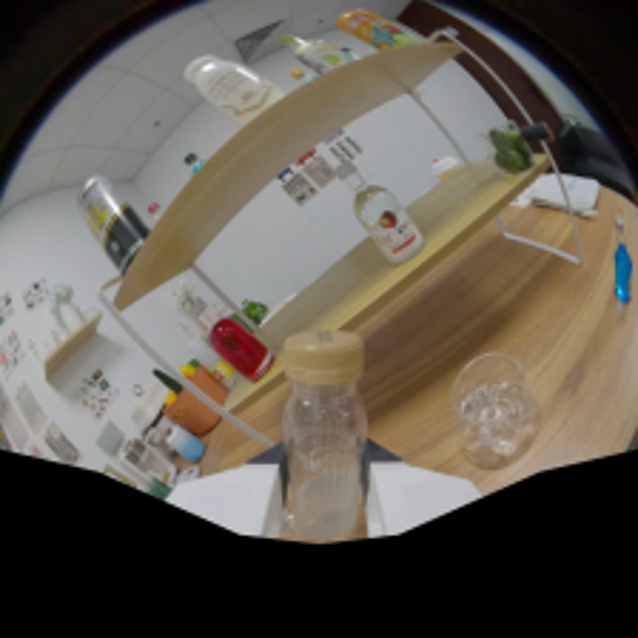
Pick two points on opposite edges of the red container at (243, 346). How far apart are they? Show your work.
Physical size ≈ 3.7 cm
Edge pixels: (227, 361), (253, 334)
Size in pixels = √((253 − 227)² + (361 − 334)²) = 37 px
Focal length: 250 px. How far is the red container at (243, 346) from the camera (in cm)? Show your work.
Depth = focal length × physical size / size in pixels = 250 × 3.7 / 37 = 25.0 cm
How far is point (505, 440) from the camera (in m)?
0.133
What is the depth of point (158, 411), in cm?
65.6
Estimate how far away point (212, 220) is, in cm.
26.2
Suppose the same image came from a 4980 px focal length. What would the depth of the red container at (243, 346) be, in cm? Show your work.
Depth = focal length × physical size / size in pixels = 4980 × 3.7 / 37 = 498.0 cm
